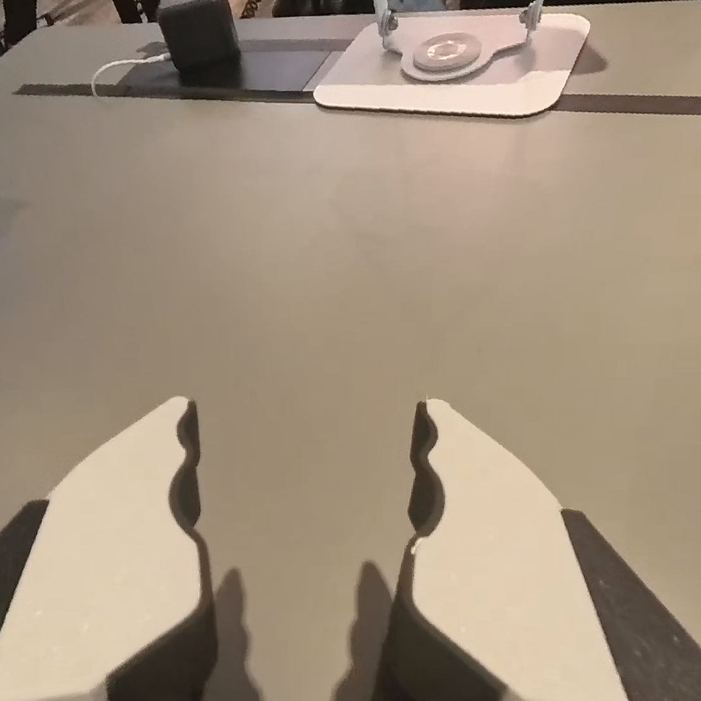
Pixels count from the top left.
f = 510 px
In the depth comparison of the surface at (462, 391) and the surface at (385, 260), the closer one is the surface at (462, 391).
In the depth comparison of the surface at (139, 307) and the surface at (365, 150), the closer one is the surface at (139, 307).
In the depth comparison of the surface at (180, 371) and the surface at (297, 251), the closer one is the surface at (180, 371).
